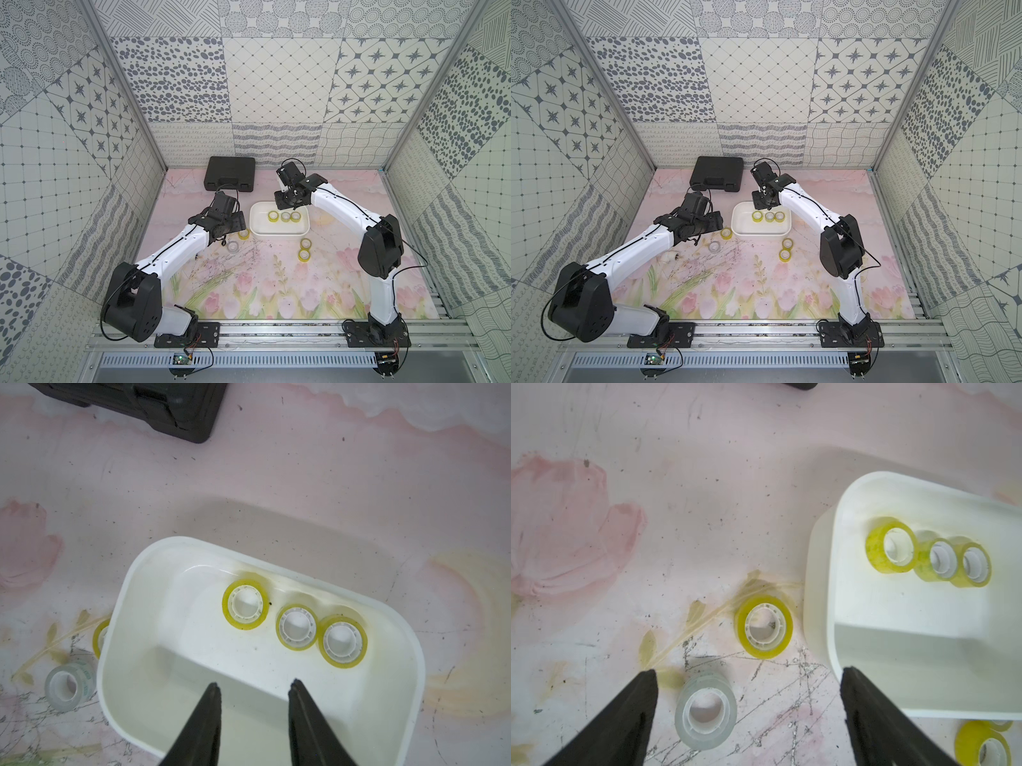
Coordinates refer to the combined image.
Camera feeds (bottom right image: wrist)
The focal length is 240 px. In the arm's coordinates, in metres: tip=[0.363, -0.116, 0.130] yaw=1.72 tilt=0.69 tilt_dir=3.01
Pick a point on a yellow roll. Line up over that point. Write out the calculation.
Yellow roll: pixel (764, 627)
Where the gripper would land: (720, 639)
Offset right in the picture ≈ 0.040 m
Offset up in the picture ≈ 0.008 m
Picture right, in the arm's axes = (cos(yaw), sin(yaw)) = (cos(1.72), sin(1.72)) = (-0.149, 0.989)
Picture up, in the arm's axes = (-sin(yaw), cos(yaw)) = (-0.989, -0.149)
Move = offset right × picture right + offset up × picture up = 0.040 × (-0.149, 0.989) + 0.008 × (-0.989, -0.149) = (-0.014, 0.038) m
New position = tip + move = (0.363, -0.116) + (-0.014, 0.038) = (0.349, -0.078) m
Distance to move = √((-0.014)² + 0.038²) = 0.040 m
Lined up already (within 0.02 m)? 0.040 ≥ 0.02, so no
